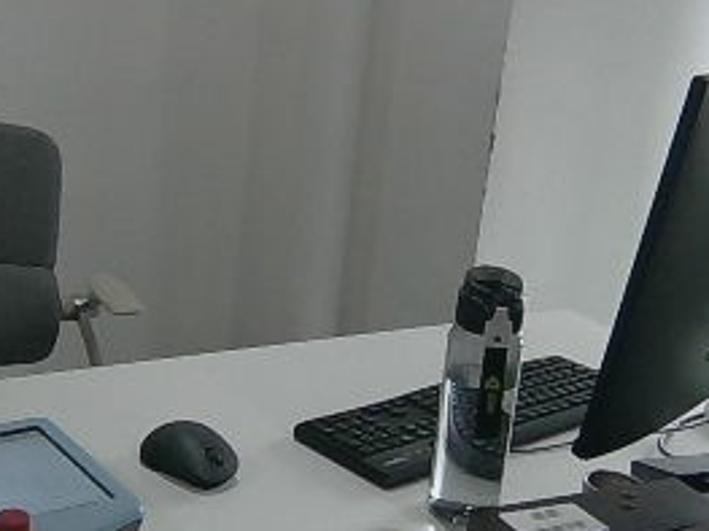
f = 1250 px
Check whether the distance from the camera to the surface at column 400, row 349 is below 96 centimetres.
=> no
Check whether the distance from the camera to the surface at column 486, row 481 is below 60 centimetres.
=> no
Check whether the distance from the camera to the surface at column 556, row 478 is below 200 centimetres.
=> yes
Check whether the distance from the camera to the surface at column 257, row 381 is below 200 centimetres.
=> yes
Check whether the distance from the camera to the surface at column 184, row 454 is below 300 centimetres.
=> yes
